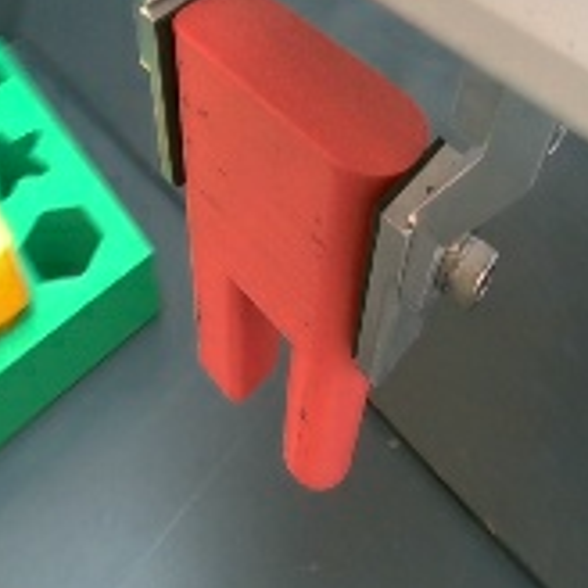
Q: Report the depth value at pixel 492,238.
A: Approximately 344 millimeters.
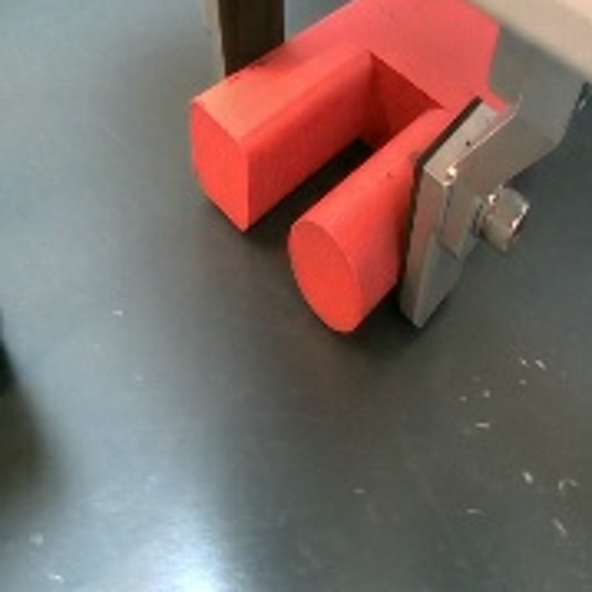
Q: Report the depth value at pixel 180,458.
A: Approximately 115 millimeters.
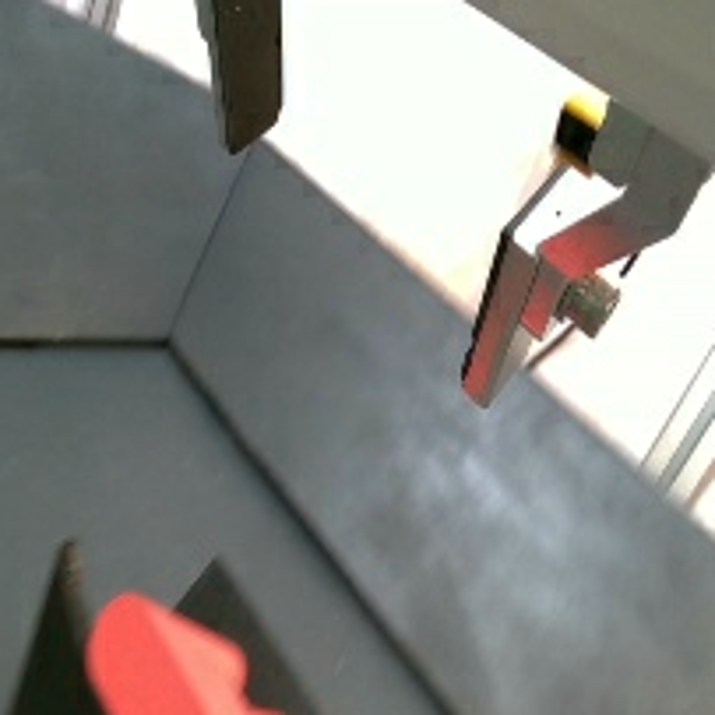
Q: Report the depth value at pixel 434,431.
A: Approximately 446 millimeters.
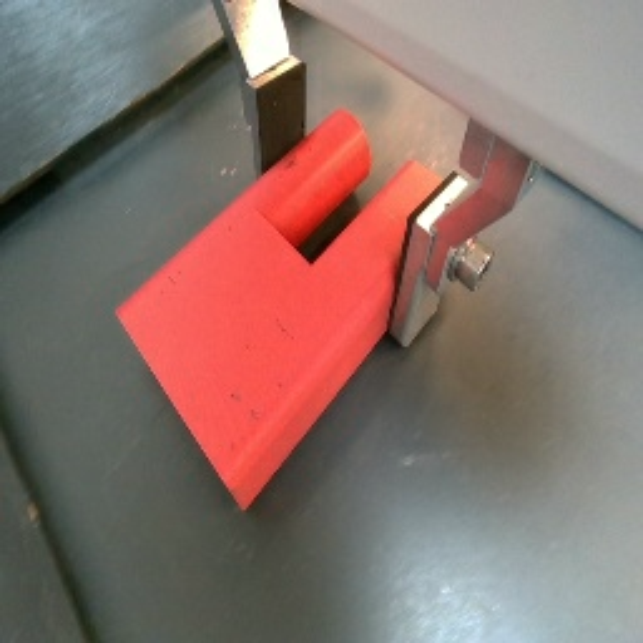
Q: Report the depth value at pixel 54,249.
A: Approximately 164 millimeters.
